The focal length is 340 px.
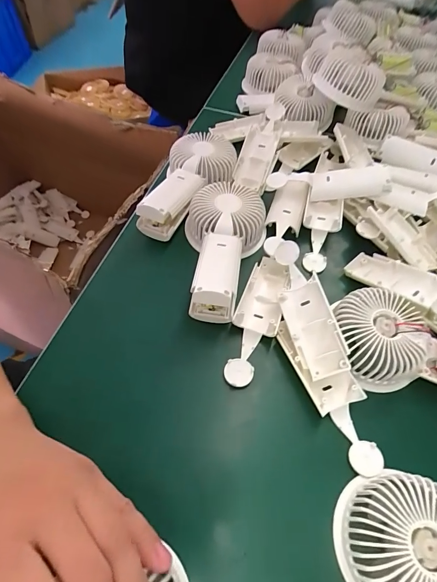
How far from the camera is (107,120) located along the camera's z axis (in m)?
0.665

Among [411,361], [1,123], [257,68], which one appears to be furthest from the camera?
[1,123]

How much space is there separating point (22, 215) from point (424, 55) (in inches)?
39.50

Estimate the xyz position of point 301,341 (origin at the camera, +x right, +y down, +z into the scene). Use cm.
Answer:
(7.3, 4.4, 29.8)

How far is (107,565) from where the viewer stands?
16.6 centimetres

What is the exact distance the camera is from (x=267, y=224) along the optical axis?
0.389 meters

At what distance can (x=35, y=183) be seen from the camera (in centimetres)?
104.1

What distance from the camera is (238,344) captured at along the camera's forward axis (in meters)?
0.308

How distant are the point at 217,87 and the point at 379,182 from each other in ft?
1.086

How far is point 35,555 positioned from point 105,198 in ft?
2.971

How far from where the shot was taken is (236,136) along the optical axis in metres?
0.479

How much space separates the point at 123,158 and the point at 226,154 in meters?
0.427

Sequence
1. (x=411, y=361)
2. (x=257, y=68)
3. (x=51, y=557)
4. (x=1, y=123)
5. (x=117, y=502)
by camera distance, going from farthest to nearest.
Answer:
(x=1, y=123) > (x=257, y=68) > (x=411, y=361) > (x=117, y=502) > (x=51, y=557)

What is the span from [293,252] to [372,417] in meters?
0.160

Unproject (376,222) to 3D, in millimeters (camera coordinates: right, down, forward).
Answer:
(171, -74, 371)

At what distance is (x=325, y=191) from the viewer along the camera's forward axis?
39.0 centimetres

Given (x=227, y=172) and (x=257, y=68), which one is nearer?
(x=227, y=172)

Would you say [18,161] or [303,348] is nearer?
[303,348]

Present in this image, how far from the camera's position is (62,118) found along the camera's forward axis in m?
0.736

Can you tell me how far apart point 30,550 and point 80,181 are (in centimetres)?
92.7

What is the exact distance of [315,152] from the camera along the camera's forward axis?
17.55 inches

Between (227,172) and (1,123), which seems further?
(1,123)

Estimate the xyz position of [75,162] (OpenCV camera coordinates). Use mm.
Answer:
(-364, -326, 867)
